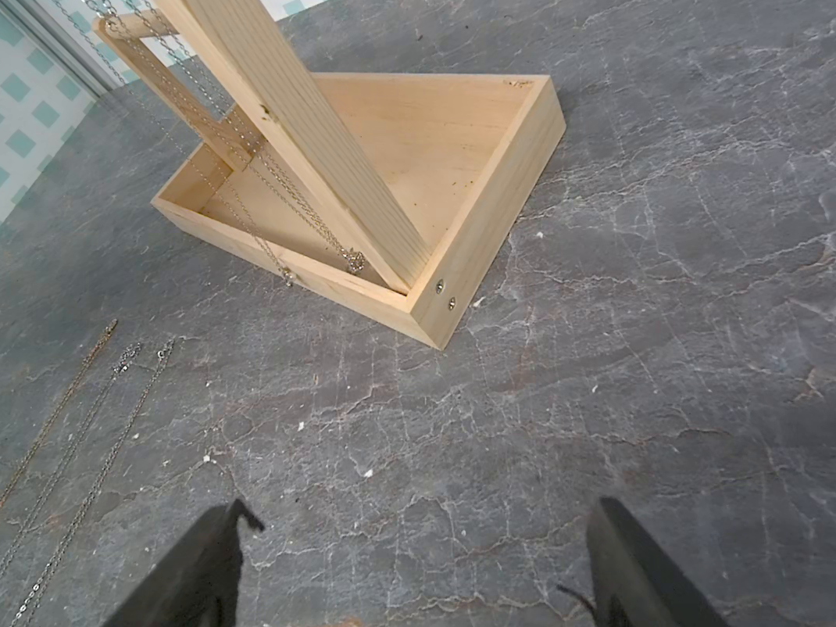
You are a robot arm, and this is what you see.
Input: How far forward along the gripper's pointing direction does the jewelry display stand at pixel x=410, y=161 sit relative to the gripper's fingertips? In cm, please. Digits only.
Output: 29.4
Input: lateral offset of the jewelry display stand from the gripper fingers? In cm, please. Digits only. Positive means right.
Output: -0.4
